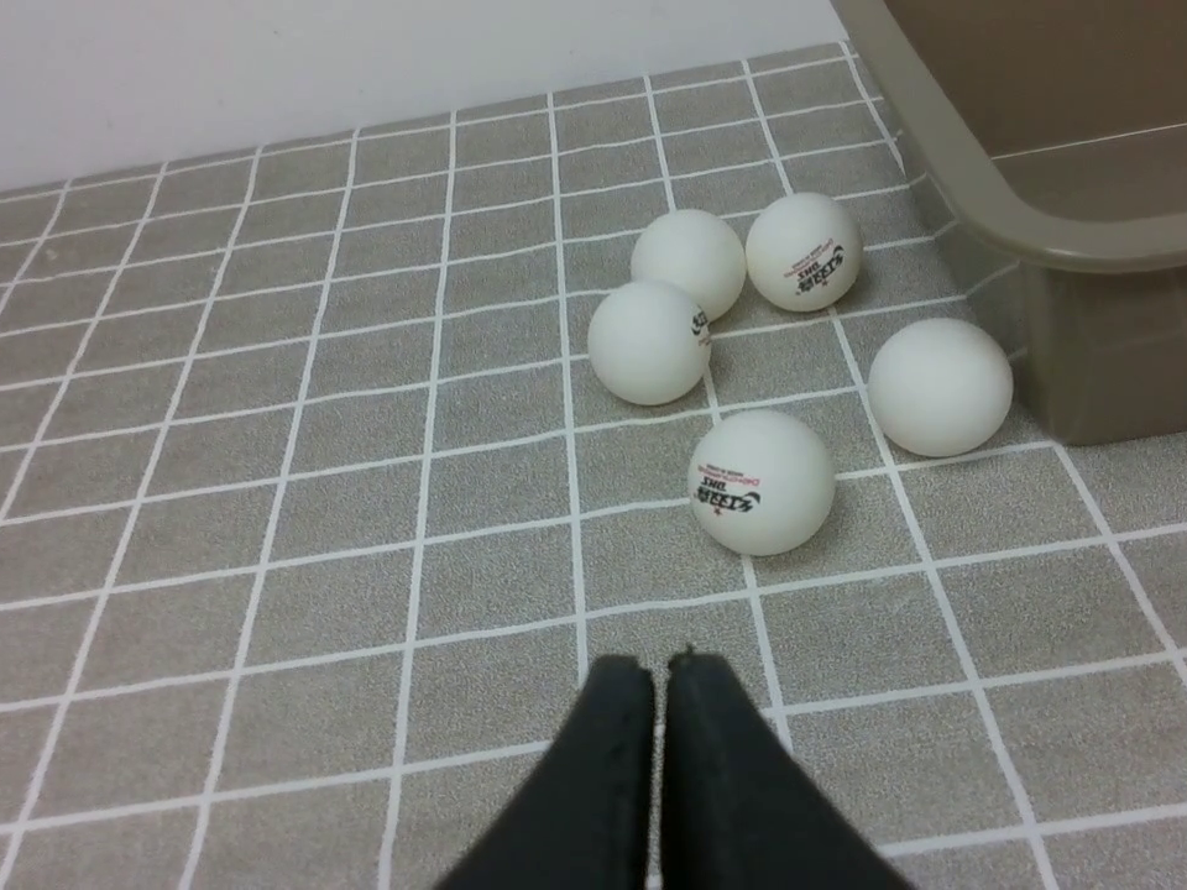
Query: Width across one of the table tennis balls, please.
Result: 4.1 cm wide.
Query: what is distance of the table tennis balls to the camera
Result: The camera is 29.6 cm from the table tennis balls.
